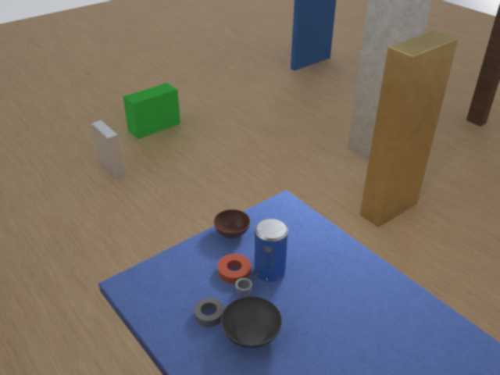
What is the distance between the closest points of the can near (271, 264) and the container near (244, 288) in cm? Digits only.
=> 2.6
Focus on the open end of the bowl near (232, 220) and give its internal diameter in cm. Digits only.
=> 7.9
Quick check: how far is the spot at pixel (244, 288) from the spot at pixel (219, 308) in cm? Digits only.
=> 8.3
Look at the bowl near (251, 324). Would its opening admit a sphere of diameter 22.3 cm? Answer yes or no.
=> No.
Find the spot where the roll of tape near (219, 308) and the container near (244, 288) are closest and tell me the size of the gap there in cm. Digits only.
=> 4.7
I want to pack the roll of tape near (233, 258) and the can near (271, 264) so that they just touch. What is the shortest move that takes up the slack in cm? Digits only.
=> 0.7
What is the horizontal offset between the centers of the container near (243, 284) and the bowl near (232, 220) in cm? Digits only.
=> 17.5
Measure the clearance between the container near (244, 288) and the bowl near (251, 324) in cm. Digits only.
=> 3.9
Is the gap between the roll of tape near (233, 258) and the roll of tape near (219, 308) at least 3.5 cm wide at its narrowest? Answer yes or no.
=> Yes.
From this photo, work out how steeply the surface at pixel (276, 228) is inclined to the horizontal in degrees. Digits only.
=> 0
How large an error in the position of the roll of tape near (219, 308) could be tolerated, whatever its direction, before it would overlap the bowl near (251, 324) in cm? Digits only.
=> 1.5
